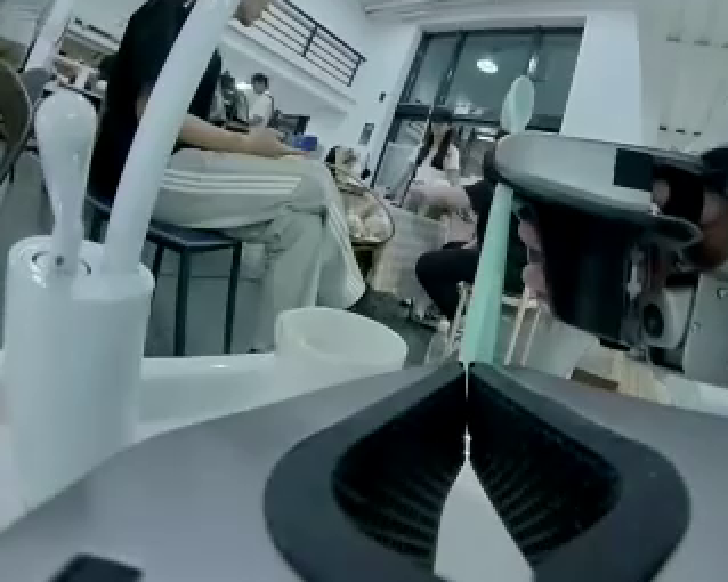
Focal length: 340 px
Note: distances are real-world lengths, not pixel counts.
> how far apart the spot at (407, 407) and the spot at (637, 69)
~518.4 centimeters
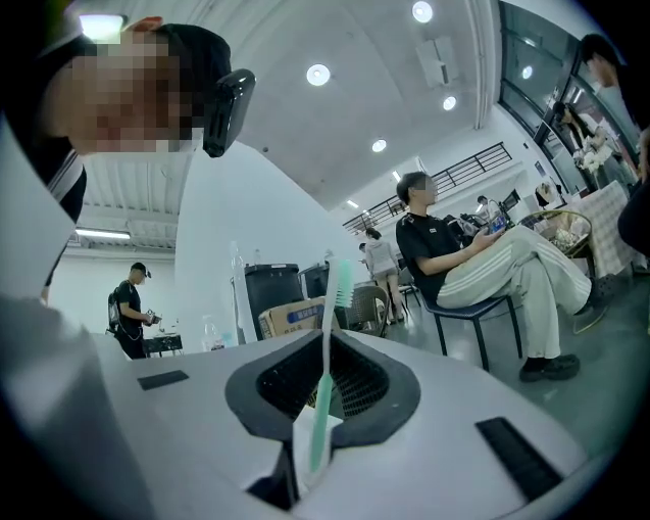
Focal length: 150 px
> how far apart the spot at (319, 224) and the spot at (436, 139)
~558.6 centimeters
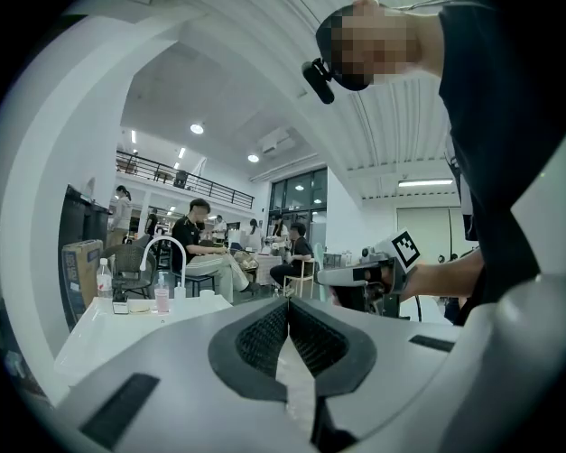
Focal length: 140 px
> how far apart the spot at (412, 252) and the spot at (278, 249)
~235.3 centimeters
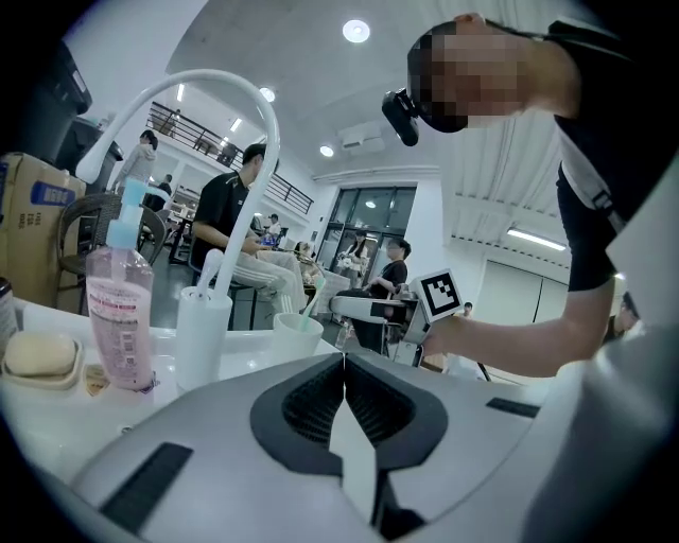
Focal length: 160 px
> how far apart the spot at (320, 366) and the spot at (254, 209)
~15.8 centimeters
